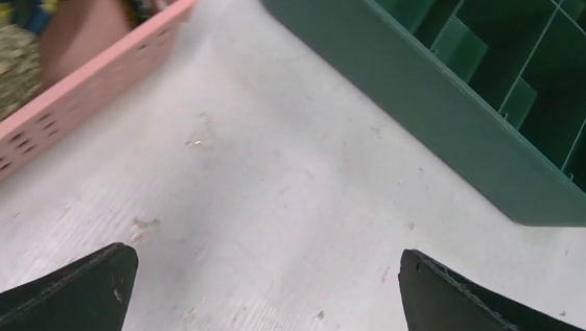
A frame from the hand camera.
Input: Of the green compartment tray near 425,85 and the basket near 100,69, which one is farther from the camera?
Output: The green compartment tray.
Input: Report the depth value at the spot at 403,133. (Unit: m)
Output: About 0.343 metres.
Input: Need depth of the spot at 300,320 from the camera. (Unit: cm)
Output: About 29.0 centimetres.
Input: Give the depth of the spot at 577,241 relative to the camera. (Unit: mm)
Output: About 381 millimetres.
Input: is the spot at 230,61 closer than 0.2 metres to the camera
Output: No.
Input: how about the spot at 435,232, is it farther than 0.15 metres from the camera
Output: Yes.
